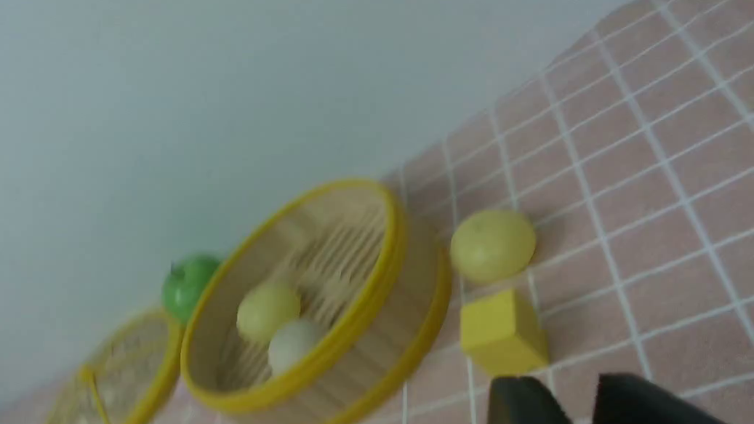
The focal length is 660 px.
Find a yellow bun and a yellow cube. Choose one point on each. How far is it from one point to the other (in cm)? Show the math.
Yellow bun: pixel (492, 246), depth ≈ 41.5 cm
Yellow cube: pixel (503, 332), depth ≈ 35.4 cm
Offset across the image ≈ 5.0 cm
Depth offset = 41.5 - 35.4 = 6.1 cm
Straight-line distance = √(offset across the image² + depth offset²) = √(5.0² + 6.1²) = 7.9 cm
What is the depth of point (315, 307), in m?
0.51
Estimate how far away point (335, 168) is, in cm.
60.3
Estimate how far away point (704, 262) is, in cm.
33.1
